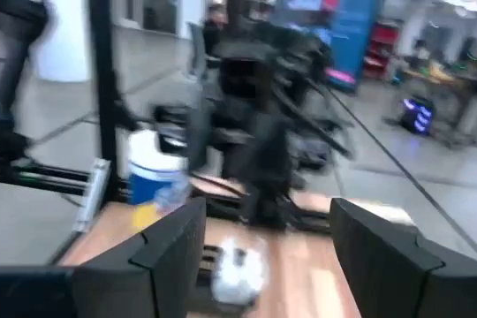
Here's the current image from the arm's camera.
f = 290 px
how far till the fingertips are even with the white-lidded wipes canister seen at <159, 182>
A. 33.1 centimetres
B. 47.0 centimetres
A
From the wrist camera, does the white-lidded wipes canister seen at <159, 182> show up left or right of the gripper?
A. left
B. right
A
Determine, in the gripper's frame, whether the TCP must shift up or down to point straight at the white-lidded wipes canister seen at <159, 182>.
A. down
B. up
A
